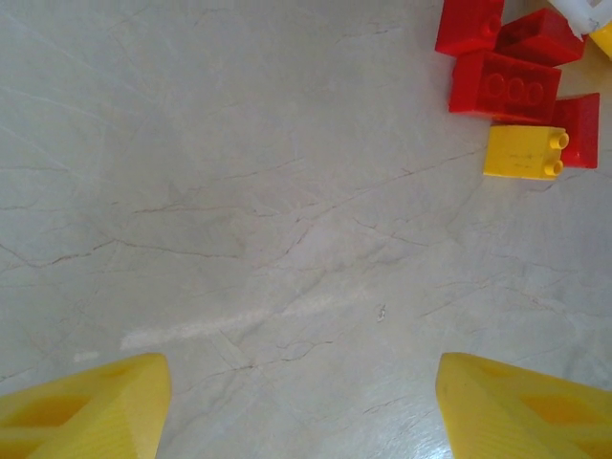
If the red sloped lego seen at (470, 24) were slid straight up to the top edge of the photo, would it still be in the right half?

yes

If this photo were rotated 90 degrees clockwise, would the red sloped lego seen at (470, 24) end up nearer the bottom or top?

bottom

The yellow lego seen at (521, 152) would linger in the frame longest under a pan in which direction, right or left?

right

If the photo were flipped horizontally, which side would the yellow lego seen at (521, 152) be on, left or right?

left

